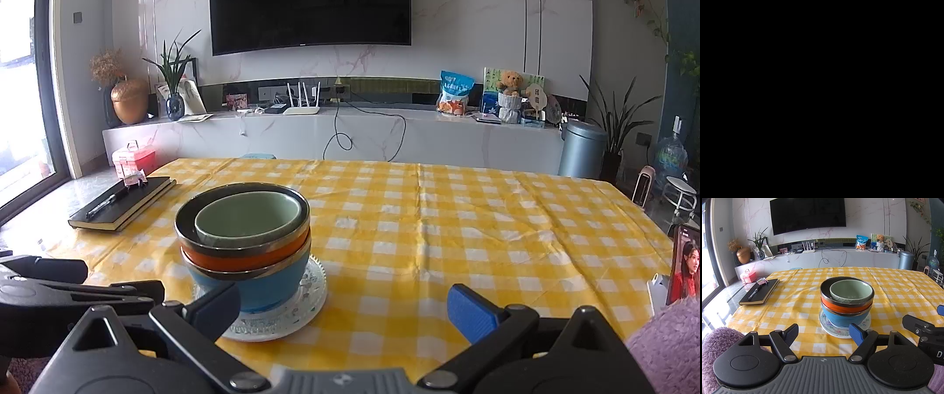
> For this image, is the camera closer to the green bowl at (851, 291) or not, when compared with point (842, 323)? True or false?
False.
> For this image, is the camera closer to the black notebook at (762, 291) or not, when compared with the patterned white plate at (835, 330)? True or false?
False.
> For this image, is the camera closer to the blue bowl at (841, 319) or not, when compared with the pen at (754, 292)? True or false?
True.
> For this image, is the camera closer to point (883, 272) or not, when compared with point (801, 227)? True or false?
True.
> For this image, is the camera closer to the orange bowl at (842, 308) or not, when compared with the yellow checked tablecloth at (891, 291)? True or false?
True.
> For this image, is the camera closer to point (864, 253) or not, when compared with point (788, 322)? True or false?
False.
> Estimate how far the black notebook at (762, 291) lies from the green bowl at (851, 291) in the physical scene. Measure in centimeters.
37.0
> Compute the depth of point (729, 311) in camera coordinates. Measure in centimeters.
106.4
